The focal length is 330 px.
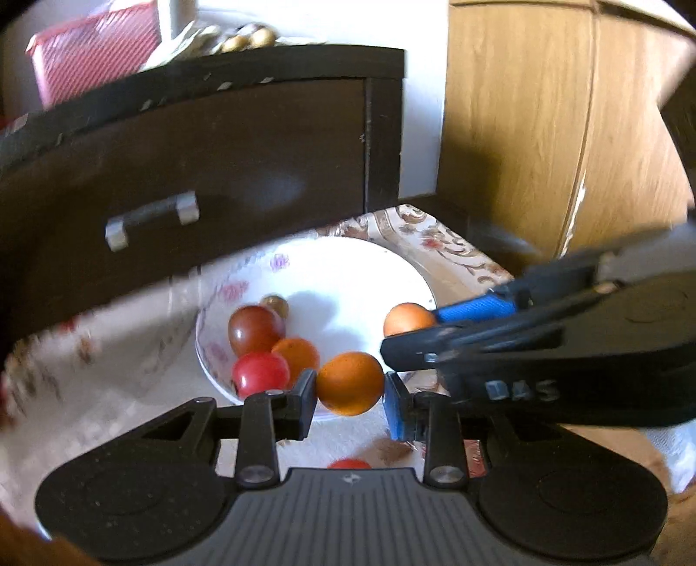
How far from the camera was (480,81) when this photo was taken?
0.617 metres

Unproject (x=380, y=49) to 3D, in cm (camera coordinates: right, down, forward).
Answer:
(3.0, -25.5, 25.4)

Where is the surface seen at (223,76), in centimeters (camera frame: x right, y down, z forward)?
(-10.8, -19.1, 21.0)

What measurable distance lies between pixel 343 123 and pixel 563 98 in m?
0.527

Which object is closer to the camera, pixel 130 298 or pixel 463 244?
pixel 130 298

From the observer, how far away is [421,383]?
8.95 inches

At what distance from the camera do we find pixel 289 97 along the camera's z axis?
0.254 metres

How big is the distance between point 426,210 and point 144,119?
858 millimetres

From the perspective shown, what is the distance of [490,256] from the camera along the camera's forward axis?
0.830 m

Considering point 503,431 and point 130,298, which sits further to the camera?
point 130,298

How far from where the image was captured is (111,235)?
8.81 inches

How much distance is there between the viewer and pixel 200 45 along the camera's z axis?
232 mm

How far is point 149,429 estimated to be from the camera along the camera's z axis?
6.9cm

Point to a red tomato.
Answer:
(349, 463)

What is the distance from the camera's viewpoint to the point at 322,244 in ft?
1.000

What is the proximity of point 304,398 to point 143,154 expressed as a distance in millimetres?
250

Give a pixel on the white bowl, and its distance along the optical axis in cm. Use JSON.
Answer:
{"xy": [383, 278], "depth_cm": 28.2}

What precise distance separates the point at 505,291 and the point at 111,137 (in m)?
0.311

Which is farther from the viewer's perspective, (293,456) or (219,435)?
(293,456)
